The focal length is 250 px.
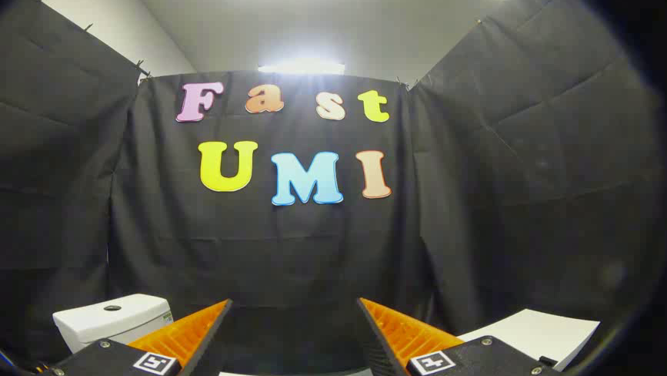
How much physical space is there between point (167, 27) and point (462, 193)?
355.9cm

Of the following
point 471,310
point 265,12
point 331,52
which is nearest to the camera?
point 471,310

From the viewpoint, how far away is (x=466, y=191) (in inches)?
45.37

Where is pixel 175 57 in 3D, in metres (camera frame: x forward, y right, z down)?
(2.275, -1.874, -1.906)

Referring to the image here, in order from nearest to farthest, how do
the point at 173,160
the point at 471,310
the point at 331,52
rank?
1. the point at 471,310
2. the point at 173,160
3. the point at 331,52

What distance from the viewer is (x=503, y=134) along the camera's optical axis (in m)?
0.93

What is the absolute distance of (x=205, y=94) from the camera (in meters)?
1.36

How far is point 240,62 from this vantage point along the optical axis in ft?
9.23

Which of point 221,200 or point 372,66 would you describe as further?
point 372,66

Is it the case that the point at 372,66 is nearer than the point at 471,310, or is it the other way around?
the point at 471,310

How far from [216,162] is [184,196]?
271 mm

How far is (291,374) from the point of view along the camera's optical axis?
3.191 ft

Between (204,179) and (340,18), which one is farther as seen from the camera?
(340,18)

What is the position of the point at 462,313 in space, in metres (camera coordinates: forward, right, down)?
(0.957, 0.644, 0.668)

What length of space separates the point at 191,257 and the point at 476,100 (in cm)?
170.5

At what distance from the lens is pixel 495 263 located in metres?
0.90

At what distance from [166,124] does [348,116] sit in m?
1.11

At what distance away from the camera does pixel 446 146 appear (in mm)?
1340

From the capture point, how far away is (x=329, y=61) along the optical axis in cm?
283.6

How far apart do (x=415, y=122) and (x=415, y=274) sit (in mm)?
1080

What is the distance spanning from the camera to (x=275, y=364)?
0.97 m

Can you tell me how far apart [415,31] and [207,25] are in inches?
93.78

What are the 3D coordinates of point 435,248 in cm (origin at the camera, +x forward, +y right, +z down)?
(120.4, 53.9, 35.0)
